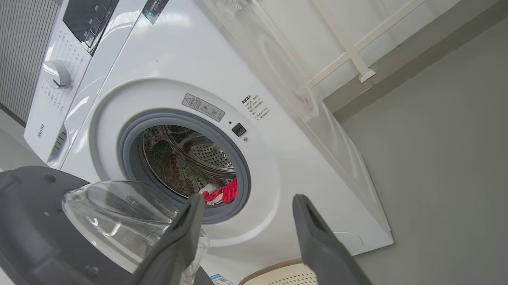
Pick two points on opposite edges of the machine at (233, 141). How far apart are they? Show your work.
True size ~ 79.3 cm
Edge pixels: (58, 19), (382, 246)
Apparent size = sqrt((382 - 58)**2 + (246 - 19)**2) = 396 px
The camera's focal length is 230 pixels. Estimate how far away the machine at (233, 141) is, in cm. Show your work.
Depth = focal length * true size / apparent size = 230 * 79.3 / 396 = 46.1 cm
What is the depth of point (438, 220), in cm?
49.3
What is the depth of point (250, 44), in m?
0.43
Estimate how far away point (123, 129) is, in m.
0.49
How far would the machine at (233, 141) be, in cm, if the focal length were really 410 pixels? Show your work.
Depth = focal length * true size / apparent size = 410 * 79.3 / 396 = 82.1 cm
